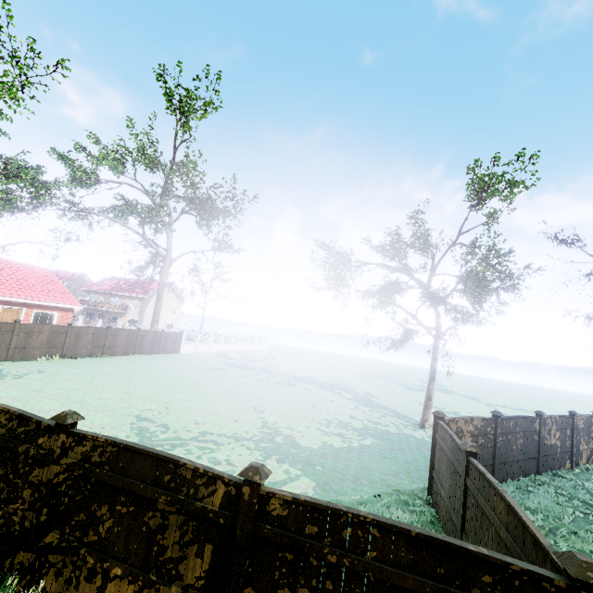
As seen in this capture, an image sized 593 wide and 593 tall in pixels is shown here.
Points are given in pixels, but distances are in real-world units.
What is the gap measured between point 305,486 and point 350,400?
47.1ft

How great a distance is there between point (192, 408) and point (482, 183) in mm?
18717

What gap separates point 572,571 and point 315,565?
8.11 feet

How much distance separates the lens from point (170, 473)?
398cm

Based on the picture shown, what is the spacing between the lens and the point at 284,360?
45.7 m

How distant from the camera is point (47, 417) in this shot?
1064 cm

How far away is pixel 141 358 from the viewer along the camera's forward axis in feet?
87.5

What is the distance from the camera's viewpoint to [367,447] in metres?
12.6

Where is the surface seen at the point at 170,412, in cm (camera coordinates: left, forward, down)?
(555, 1312, 514)

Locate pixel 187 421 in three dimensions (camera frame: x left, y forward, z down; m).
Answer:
(4.55, 12.38, 5.20)

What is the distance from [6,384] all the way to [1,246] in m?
65.1

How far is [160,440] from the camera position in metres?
10.1

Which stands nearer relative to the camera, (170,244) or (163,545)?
(163,545)

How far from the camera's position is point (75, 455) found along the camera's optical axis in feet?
14.4

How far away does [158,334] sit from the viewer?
30516 mm

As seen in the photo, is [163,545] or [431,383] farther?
[431,383]

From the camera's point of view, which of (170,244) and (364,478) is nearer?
(364,478)

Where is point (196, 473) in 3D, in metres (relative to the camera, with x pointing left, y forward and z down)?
(1.31, 3.89, 2.32)

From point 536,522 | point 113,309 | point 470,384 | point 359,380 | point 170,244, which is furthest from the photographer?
point 470,384

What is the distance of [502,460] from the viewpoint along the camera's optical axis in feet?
34.8

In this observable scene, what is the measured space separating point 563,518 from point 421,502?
430 cm

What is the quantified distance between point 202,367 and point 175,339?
8444 mm

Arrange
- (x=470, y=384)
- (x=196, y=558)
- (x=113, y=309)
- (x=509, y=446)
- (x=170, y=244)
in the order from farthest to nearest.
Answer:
(x=470, y=384)
(x=113, y=309)
(x=170, y=244)
(x=509, y=446)
(x=196, y=558)
